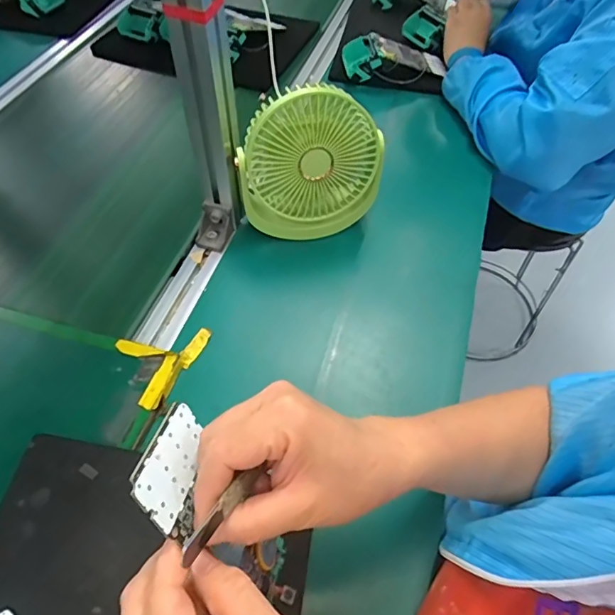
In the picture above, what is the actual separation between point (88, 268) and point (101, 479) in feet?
1.057

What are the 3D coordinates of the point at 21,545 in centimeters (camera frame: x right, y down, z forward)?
(-21.8, 18.2, 37.6)

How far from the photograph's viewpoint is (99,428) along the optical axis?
44.6 cm

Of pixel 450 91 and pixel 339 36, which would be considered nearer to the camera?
pixel 450 91

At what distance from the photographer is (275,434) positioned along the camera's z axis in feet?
0.815

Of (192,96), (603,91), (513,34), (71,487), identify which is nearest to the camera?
(71,487)

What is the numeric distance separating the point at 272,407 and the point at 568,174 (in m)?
0.636

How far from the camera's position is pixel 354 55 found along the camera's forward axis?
0.791 meters

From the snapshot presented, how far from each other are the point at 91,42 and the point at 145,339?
25.86 inches

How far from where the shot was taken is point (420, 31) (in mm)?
865

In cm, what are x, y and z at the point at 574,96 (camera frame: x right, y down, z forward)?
(33.3, -26.3, 61.5)

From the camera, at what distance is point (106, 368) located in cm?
48.2

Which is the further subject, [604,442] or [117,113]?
[117,113]

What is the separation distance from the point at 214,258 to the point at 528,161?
0.431 meters

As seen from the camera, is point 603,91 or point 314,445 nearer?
point 314,445

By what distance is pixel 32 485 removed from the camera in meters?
0.402

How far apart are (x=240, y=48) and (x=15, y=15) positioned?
47.4cm

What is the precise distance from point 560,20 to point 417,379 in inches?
22.27

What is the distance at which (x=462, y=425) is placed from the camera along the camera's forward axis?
1.124 feet

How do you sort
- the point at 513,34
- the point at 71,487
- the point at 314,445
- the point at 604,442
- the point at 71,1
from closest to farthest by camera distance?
the point at 314,445 < the point at 604,442 < the point at 71,487 < the point at 513,34 < the point at 71,1

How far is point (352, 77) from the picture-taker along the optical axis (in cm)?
80.8

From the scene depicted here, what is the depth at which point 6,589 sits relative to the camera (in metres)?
0.357

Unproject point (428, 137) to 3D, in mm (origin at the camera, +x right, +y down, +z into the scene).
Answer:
(196, -275, 797)
